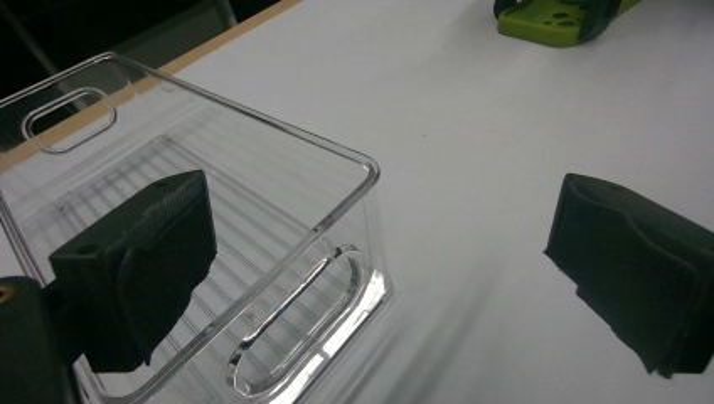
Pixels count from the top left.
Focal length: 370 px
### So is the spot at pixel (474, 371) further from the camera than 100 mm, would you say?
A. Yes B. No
A.

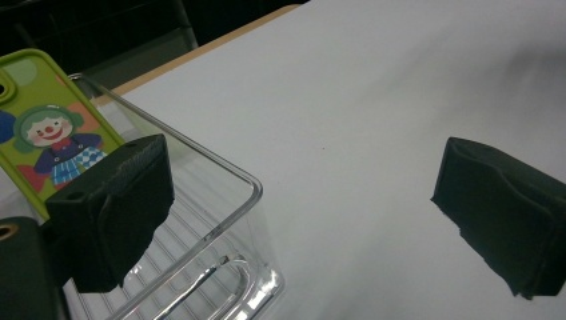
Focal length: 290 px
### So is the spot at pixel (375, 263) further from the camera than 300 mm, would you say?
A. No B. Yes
A.

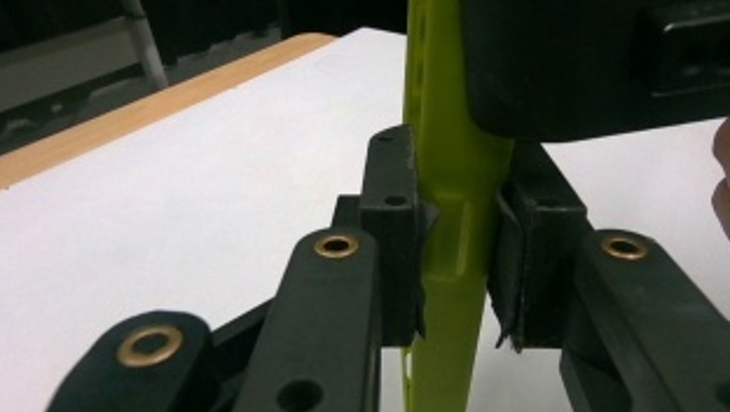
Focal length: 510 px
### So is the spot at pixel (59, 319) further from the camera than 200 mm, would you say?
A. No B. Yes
B.

